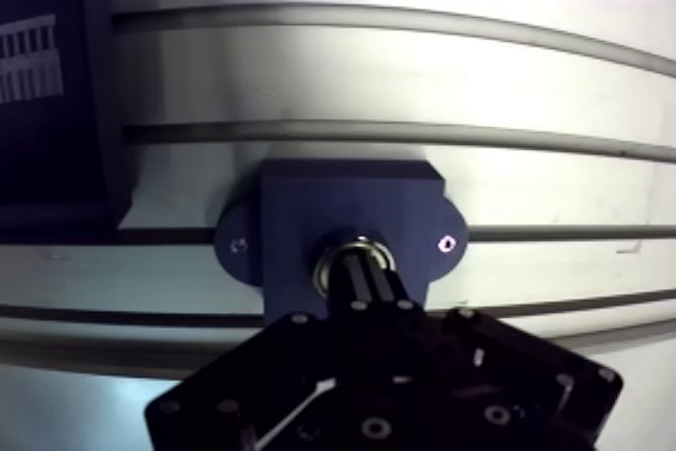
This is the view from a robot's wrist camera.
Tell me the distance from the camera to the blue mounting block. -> In this image, the depth of the blue mounting block is roughly 18.8 cm.
